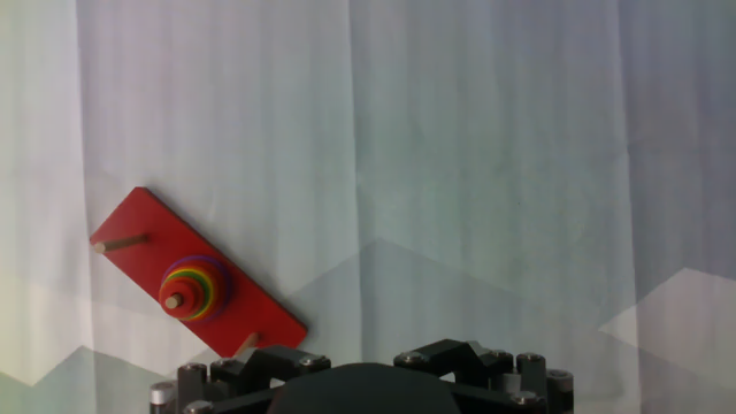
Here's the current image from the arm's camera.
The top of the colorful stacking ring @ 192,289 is 70 millimetres above the tabletop.
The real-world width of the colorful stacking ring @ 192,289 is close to 55 millimetres.
